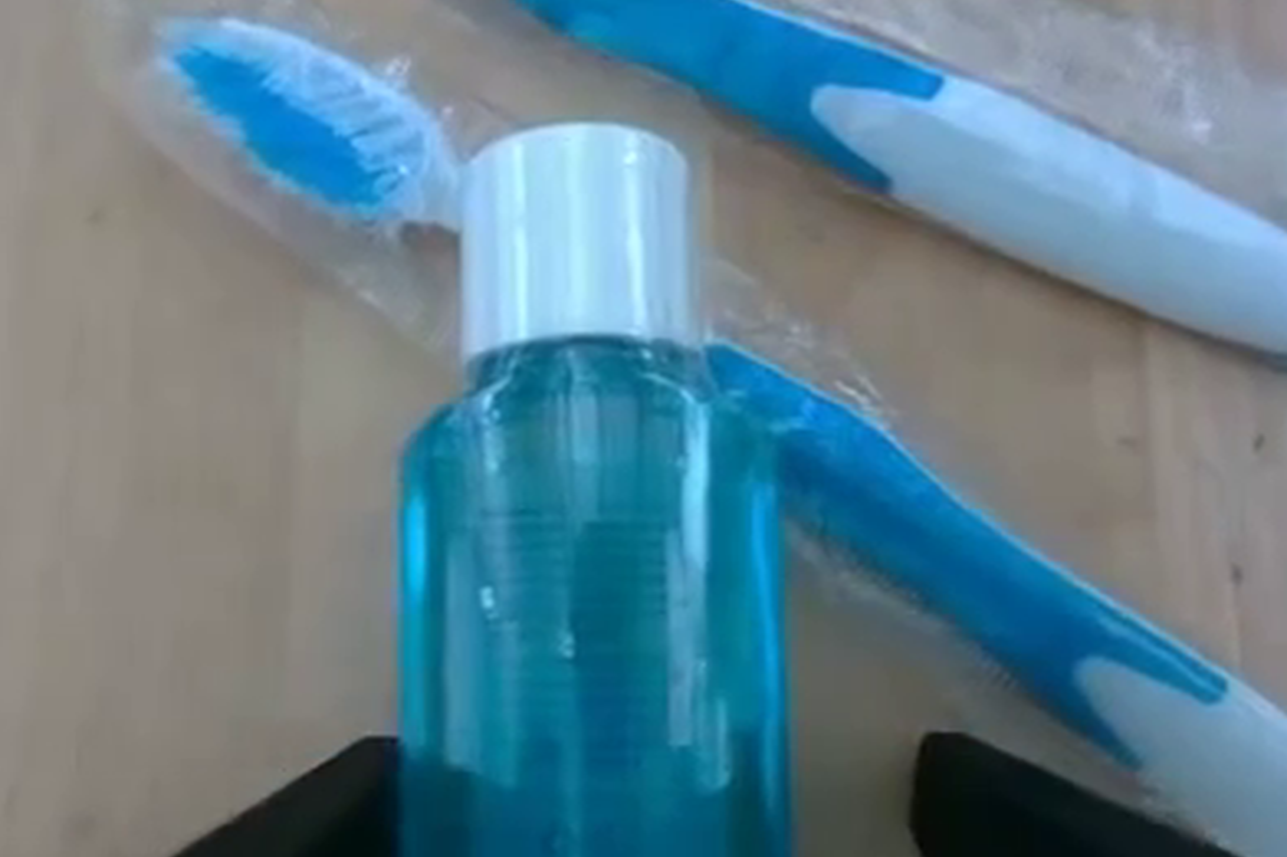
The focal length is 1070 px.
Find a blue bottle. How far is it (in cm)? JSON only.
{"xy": [595, 704], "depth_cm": 8.3}
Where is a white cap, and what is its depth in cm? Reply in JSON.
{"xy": [582, 198], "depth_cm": 8.7}
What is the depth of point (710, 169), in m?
0.116
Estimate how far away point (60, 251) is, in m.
0.118
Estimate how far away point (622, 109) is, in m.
0.117
